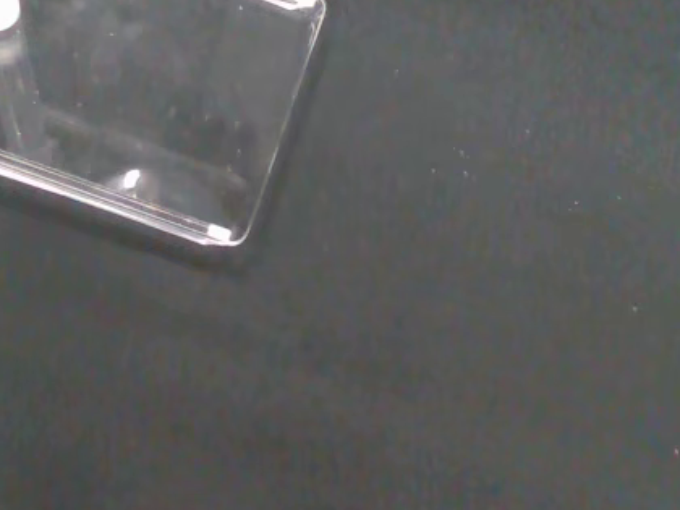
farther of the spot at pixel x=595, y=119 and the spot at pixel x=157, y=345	The spot at pixel x=595, y=119
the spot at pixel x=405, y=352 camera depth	32 cm
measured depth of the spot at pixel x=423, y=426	31 cm
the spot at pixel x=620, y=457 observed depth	32 cm
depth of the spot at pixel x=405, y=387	31 cm
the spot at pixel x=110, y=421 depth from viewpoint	29 cm
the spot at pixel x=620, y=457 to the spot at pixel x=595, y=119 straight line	12 cm
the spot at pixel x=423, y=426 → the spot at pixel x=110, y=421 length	10 cm
